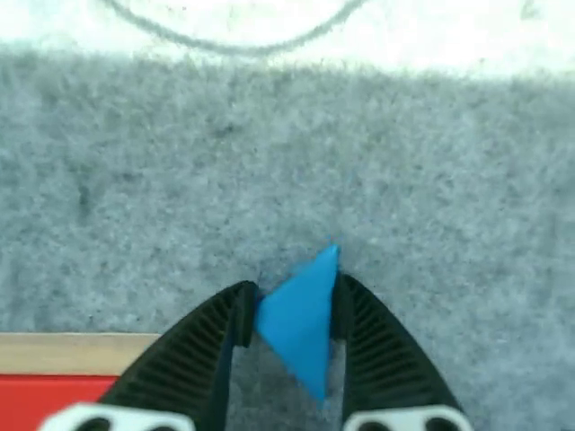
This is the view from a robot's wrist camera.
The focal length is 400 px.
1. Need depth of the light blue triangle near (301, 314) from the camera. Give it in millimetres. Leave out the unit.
108
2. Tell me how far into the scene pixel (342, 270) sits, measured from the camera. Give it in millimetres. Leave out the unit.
117
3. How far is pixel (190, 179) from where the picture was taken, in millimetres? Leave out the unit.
115
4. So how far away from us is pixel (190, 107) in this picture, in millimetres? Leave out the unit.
111
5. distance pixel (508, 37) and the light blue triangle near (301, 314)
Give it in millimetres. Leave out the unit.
90
